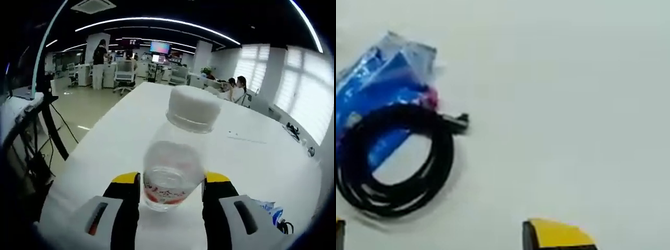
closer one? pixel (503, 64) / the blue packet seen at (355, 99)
blue packet seen at (355, 99)
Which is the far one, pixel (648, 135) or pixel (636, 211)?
pixel (648, 135)
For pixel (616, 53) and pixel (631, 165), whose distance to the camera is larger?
pixel (616, 53)
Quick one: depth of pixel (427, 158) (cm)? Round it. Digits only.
24
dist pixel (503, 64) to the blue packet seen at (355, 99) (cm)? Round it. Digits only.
16
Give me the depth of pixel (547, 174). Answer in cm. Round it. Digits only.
22
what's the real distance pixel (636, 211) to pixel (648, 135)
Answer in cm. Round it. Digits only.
7
